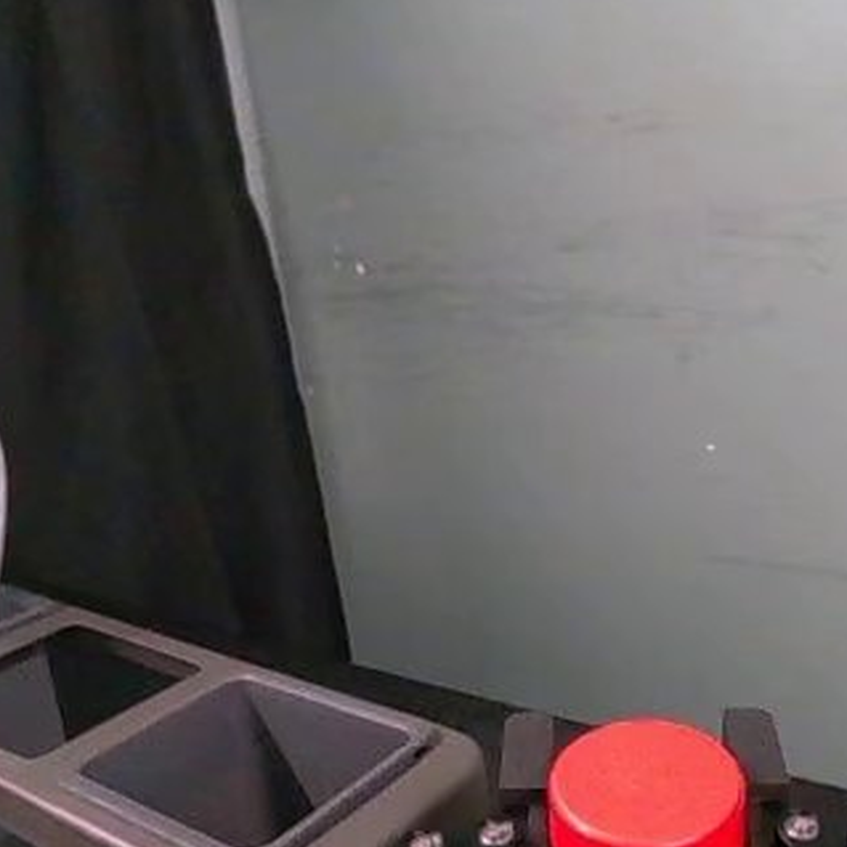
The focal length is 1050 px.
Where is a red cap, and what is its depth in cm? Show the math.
Location: (649, 795)
Opposite edges: (550, 841), (742, 841)
Size in the image = 742 - 550 = 192 px
Physical size ≈ 2.4 cm
Distance = focal length × physical size / size in the image = 1050 × 2.4 / 192 = 13.1 cm
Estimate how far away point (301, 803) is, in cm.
24.9
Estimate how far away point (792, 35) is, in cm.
66.4
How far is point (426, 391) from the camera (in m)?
0.90
